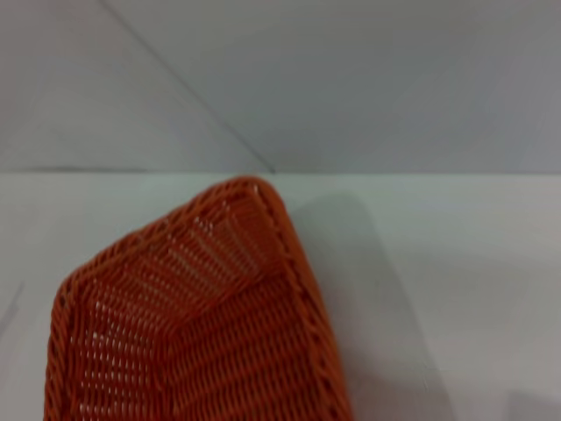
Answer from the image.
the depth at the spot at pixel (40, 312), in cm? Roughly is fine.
Approx. 59 centimetres.
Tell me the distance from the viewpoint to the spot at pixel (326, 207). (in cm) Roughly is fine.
Approx. 46 centimetres.
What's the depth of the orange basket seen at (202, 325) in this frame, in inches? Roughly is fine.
Approx. 18 inches.
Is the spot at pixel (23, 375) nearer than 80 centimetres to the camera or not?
Yes.
